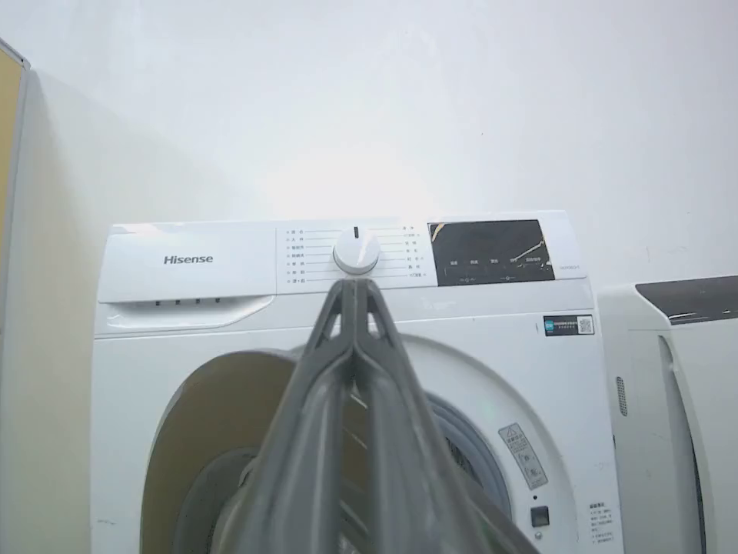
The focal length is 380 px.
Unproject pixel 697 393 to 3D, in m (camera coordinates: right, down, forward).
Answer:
(0.565, 0.201, 0.636)

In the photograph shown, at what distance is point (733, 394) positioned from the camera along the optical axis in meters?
0.638

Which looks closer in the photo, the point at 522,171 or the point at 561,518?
the point at 561,518

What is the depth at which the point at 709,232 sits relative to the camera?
94.8 cm

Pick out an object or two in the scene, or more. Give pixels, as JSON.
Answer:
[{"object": "door", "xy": [211, 431]}]

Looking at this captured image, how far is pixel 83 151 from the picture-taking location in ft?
2.902

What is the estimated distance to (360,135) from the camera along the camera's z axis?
927 mm

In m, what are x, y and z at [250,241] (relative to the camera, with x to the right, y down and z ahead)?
(-0.144, -0.043, 0.445)

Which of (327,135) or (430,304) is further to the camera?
(327,135)

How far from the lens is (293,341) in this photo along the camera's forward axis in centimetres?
42.9

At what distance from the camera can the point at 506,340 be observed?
1.488 feet

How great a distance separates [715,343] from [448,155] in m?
0.652

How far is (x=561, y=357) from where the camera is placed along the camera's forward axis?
458 millimetres

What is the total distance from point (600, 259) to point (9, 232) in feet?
4.725

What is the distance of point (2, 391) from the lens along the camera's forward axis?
2.699ft

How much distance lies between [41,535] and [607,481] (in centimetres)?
115.0

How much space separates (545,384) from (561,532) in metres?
0.177
